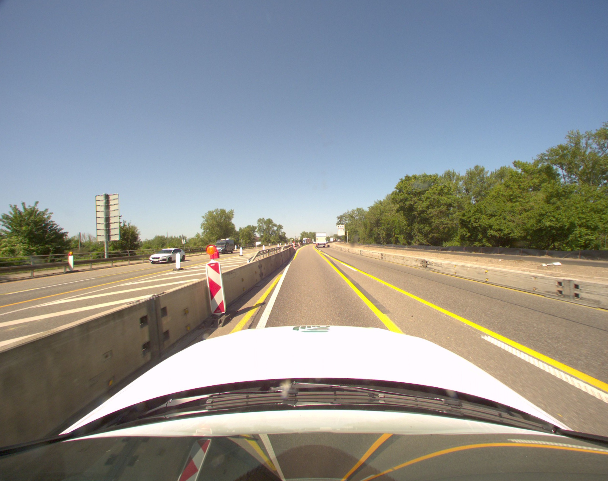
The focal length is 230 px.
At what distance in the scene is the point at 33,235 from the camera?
2079 centimetres

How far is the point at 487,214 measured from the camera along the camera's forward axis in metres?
20.2

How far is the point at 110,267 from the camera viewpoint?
2071 cm

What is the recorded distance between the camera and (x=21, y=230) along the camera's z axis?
20.0 m

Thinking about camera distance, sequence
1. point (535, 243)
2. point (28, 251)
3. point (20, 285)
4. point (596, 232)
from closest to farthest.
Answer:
point (20, 285)
point (596, 232)
point (535, 243)
point (28, 251)

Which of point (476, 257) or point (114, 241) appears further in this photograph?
point (114, 241)

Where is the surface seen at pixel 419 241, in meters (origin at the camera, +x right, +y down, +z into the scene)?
(16.00, 0.36, 32.86)

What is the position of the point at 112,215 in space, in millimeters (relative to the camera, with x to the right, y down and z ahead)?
(-21770, -2639, 25247)

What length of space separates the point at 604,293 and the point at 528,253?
14408 millimetres

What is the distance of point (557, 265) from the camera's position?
9.95 m

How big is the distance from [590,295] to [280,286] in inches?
302

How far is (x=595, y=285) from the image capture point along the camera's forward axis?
15.8ft

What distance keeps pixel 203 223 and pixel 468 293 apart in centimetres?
6657

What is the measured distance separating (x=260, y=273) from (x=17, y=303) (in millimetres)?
8516

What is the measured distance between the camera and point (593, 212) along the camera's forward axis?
42.0 ft

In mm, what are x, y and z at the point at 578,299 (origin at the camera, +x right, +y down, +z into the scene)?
(6078, 1335, 5122)

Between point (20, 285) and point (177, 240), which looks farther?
point (177, 240)

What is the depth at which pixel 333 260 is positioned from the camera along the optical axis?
1823 cm

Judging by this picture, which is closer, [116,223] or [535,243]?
[535,243]

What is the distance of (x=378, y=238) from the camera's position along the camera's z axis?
52.0 meters

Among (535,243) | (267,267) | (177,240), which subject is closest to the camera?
(267,267)

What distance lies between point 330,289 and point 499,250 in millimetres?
17932

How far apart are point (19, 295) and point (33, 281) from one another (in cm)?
526
